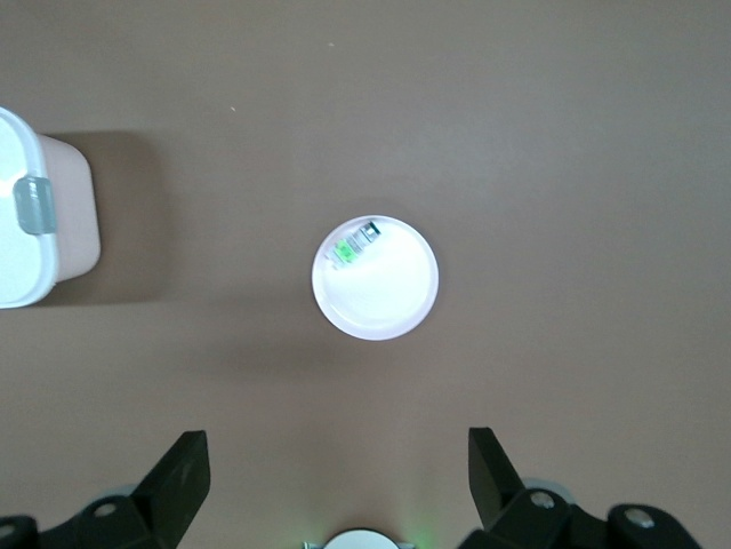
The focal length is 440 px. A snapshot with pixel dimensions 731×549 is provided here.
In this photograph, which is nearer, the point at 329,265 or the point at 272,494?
the point at 329,265

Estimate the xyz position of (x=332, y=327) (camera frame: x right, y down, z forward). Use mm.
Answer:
(-54, 79, 680)

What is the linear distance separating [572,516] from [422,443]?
64.2 cm

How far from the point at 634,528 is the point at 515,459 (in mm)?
683

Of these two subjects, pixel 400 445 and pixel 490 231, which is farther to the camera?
pixel 400 445

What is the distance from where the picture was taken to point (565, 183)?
2.104ft

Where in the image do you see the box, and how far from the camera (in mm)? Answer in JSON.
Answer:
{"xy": [22, 252], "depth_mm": 515}

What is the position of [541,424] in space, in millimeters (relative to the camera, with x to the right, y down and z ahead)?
(275, 235, 695)

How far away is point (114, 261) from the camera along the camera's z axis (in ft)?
2.207

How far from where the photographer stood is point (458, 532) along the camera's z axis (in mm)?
726

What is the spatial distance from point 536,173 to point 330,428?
50.0 cm

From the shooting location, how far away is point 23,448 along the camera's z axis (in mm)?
721

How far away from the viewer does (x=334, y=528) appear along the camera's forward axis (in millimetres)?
729

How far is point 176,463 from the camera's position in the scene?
4.97 inches

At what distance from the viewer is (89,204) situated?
2.091 feet

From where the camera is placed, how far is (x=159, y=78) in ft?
2.078

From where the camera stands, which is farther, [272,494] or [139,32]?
[272,494]

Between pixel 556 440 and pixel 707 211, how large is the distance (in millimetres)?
412
